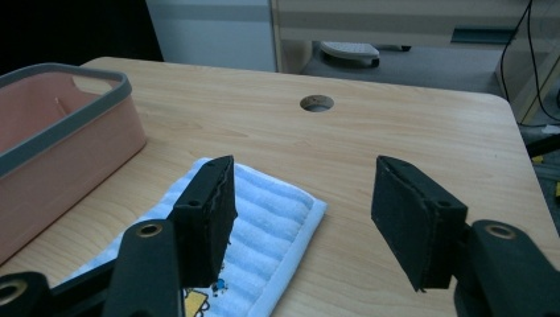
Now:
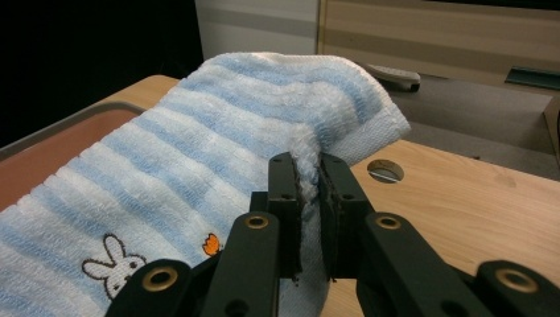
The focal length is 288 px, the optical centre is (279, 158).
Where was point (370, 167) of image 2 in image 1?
[304, 103]
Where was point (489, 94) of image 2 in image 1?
[445, 61]
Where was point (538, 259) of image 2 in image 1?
[445, 148]
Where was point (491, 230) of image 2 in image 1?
[408, 134]
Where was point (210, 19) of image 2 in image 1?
[165, 15]
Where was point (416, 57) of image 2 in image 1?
[368, 29]
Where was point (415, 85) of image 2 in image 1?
[375, 60]
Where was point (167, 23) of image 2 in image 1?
[119, 21]
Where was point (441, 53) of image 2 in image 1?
[390, 22]
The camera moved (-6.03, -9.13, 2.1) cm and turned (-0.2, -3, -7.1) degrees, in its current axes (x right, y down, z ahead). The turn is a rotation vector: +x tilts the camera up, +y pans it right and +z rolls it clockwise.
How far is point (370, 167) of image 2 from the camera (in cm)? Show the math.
Match in image 1: (304, 103)
Lens distortion: small
Without the rotation = (304, 103) rotated by (0.2, 3, 7.1) degrees = (326, 106)
Shift in y = 106 - 167 = -61 px
Pixels from centre = 106 - 158 = -52 px
Depth = (focal length * move down - pixels from centre * move ahead) / shift = (288 * (-9.13) - (-52) * 2.1) / (-61) = (-2629.44 - (-109.2)) / (-61) = -2520.24 / (-61) = 41.3 cm
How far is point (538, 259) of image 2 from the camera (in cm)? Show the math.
Match in image 1: (445, 148)
Lens distortion: small
Without the rotation = (445, 148) rotated by (0.2, 3, 7.1) degrees = (466, 169)
Shift in y = 169 - 259 = -90 px
Pixels from centre = 169 - 158 = 11 px
Depth = (focal length * move down - pixels from centre * move ahead) / shift = (288 * (-9.13) - 11 * 2.1) / (-90) = (-2629.44 - 23.1) / (-90) = -2652.54 / (-90) = 29.5 cm
